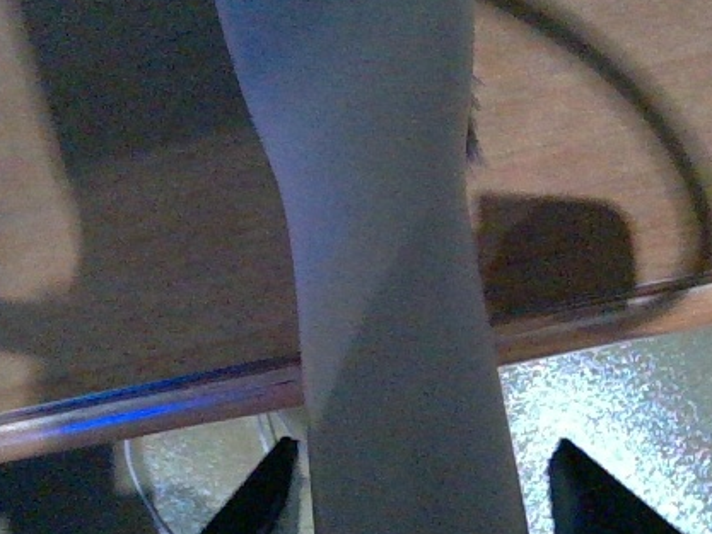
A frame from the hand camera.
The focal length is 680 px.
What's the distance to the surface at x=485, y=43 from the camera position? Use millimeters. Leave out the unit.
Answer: 163
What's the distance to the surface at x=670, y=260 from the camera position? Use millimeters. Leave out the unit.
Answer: 147
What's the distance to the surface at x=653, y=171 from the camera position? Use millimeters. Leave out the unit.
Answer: 151
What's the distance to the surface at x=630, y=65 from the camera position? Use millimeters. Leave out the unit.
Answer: 156
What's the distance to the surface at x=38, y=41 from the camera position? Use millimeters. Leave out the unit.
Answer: 185
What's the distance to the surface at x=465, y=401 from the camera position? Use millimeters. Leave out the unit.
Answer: 82
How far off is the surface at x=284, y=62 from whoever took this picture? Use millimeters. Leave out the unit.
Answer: 98
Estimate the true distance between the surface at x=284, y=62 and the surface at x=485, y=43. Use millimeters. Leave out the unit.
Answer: 80
